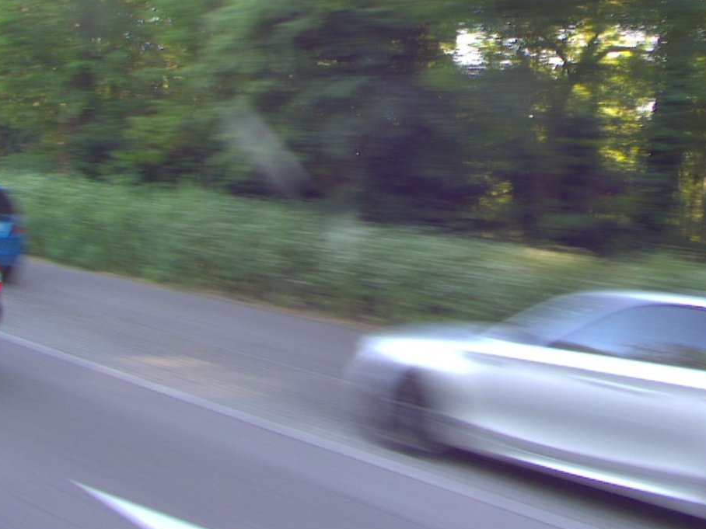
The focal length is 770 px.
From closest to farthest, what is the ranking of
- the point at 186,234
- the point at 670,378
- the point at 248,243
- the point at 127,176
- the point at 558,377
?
1. the point at 670,378
2. the point at 558,377
3. the point at 248,243
4. the point at 186,234
5. the point at 127,176

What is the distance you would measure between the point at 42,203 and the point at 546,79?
11191 millimetres

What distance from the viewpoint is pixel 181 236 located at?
1374 cm

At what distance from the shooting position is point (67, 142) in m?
21.8

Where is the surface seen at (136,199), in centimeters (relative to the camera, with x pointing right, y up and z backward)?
(-467, 138, -1723)

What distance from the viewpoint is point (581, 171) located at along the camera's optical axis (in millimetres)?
14369

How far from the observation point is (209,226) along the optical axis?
532 inches

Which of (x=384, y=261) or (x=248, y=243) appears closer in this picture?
(x=384, y=261)

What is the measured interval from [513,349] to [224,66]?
8378 mm

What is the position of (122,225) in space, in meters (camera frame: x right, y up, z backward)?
(-4.23, 0.71, -14.71)

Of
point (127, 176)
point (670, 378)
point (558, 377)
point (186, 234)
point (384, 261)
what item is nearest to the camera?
point (670, 378)

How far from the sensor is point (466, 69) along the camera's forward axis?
9753 mm

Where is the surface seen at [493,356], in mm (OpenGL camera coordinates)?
(952, -601, -5140)

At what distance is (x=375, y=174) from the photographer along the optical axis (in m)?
12.7

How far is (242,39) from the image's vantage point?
1246 centimetres

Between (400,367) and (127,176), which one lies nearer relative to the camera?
(400,367)

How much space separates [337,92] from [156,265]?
5034mm

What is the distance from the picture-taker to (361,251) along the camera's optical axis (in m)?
11.5

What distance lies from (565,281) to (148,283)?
7336 mm

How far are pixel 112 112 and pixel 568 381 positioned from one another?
20822mm

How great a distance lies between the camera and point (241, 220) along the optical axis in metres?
13.4

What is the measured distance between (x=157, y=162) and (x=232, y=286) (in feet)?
19.6

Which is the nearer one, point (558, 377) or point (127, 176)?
point (558, 377)
